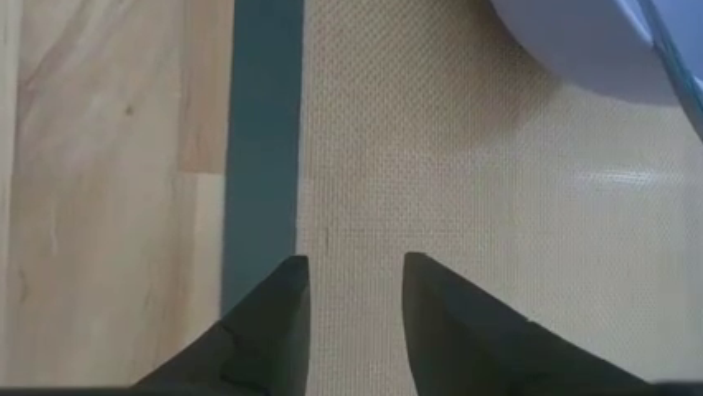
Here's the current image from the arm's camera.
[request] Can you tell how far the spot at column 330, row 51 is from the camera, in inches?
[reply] 7.5 in
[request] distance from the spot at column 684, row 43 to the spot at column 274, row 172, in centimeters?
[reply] 17.1 cm
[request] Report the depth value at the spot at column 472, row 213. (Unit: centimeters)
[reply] 21.8 cm
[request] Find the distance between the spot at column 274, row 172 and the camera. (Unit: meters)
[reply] 0.180 m
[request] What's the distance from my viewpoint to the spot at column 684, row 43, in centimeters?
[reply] 22.0 cm
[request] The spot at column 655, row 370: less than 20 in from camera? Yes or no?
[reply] yes
